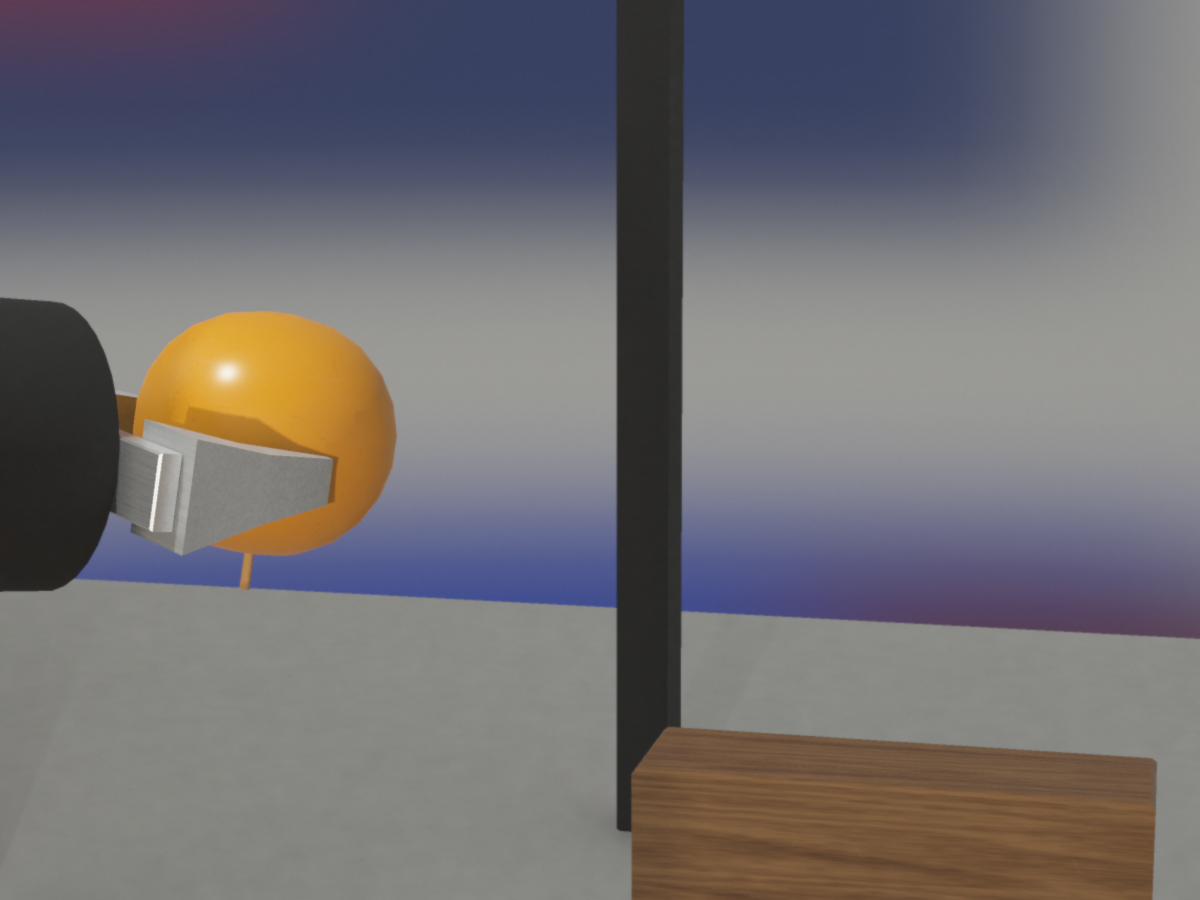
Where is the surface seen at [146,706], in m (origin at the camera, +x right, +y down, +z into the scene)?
(-0.782, 0.442, 4.115)

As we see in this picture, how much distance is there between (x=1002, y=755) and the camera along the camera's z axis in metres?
1.860

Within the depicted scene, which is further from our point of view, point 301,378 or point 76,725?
point 76,725

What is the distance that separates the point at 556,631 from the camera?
463.9 cm

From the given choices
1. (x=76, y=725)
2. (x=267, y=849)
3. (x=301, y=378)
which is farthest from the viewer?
(x=76, y=725)

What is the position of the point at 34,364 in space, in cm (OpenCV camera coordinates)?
(-12.5, -1.9, 52.9)

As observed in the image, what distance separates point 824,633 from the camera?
15.157ft

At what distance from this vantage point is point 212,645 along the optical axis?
178.52 inches

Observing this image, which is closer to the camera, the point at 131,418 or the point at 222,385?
the point at 222,385

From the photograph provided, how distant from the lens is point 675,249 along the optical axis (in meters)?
3.341

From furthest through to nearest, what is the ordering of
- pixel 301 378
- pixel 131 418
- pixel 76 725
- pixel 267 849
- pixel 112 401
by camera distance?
pixel 76 725 > pixel 267 849 > pixel 131 418 > pixel 301 378 > pixel 112 401

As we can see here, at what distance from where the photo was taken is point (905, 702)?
13.561ft

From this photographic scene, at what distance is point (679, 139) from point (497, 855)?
3.401 ft

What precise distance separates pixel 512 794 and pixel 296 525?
10.135 feet

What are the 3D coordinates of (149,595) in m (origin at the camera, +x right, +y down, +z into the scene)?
(-0.934, 0.302, 4.949)

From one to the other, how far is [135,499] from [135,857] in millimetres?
2924

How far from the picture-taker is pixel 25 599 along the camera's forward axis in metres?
4.915

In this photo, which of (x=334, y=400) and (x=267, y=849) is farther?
(x=267, y=849)

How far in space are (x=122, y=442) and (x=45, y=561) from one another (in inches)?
1.27

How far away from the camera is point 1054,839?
176.0 centimetres

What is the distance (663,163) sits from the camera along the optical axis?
3.280 metres
